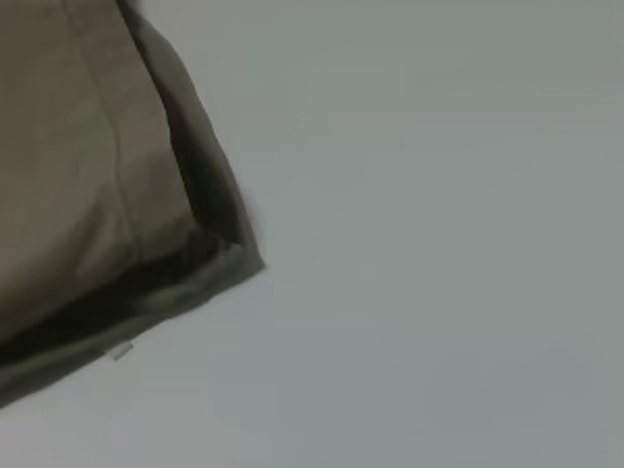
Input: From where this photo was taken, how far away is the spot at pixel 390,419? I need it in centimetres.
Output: Roughly 44.4 centimeters
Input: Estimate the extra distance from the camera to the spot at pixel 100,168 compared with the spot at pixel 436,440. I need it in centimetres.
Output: Roughly 6.6 centimeters
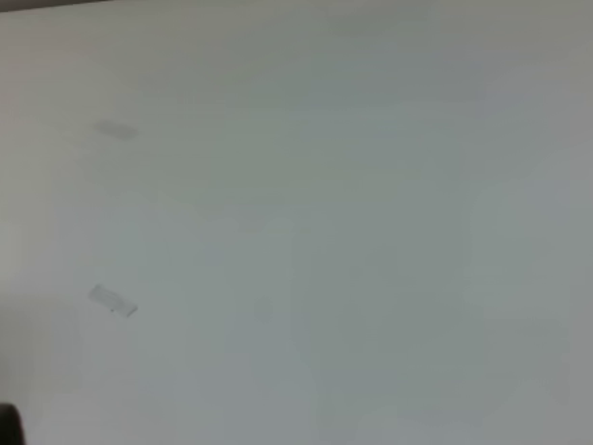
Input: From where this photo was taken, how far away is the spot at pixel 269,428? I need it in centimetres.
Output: Roughly 45.8 centimeters
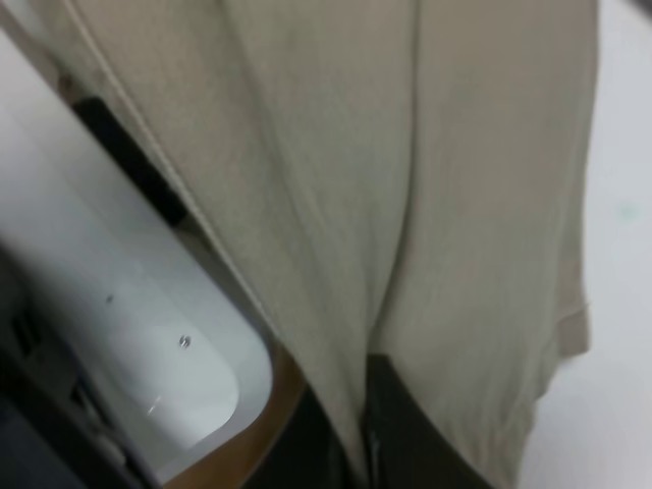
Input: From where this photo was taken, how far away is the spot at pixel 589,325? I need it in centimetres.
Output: Roughly 31.2 centimeters
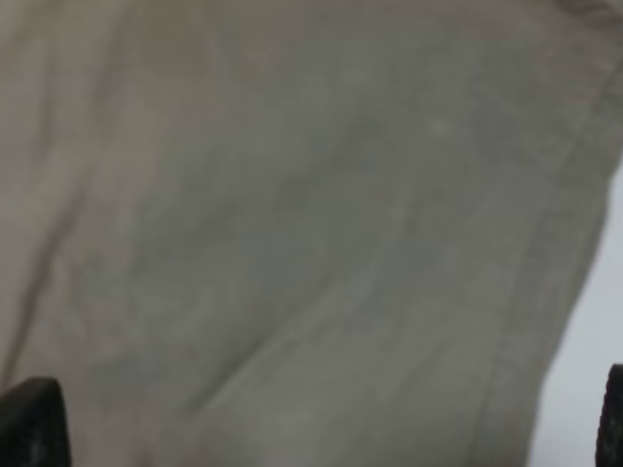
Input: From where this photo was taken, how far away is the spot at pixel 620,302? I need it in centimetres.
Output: Roughly 30.2 centimeters
